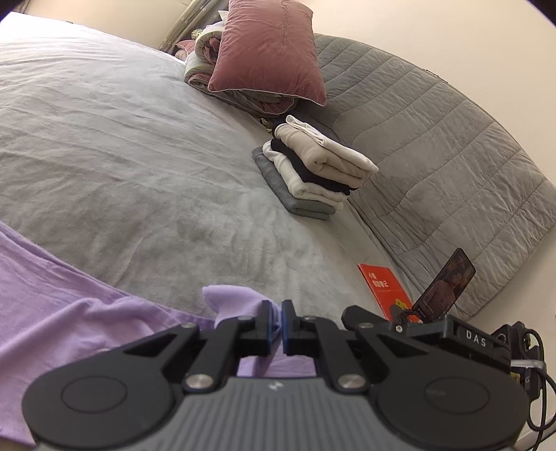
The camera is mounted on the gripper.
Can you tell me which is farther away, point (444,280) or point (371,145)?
Point (371,145)
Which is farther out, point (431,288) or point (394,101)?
Point (394,101)
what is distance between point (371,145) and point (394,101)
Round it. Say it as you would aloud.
Twenty-six centimetres
